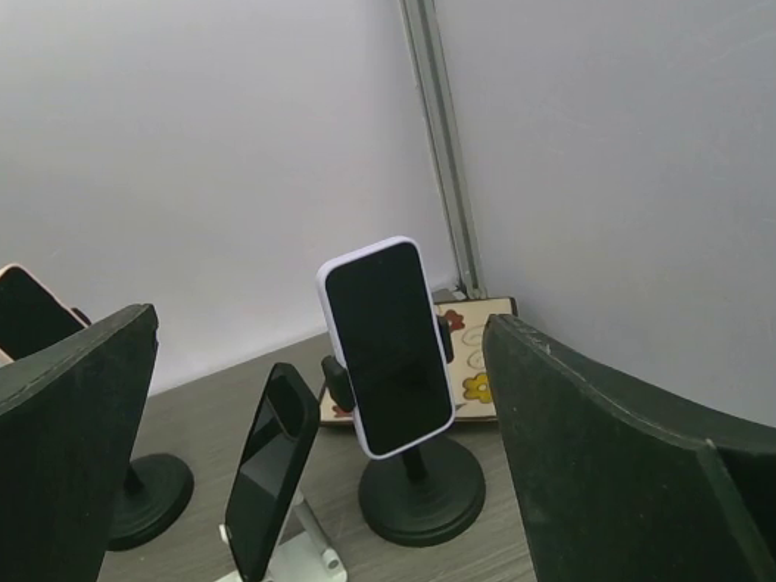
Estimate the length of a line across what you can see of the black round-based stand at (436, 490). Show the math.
Real span: about 10.6 cm
Edges: (364, 517), (482, 474)
Apparent span = sqrt((482 - 364)^2 + (517 - 474)^2) = 126 px
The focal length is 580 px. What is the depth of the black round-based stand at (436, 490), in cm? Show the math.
Depth = focal length * real span / apparent span = 580 * 10.6 / 126 = 48.8 cm
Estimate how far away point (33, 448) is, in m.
0.09
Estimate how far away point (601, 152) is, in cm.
44.1
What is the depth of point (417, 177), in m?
0.78
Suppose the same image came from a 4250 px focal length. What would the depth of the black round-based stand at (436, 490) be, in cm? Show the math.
Depth = focal length * real span / apparent span = 4250 * 10.6 / 126 = 357.5 cm
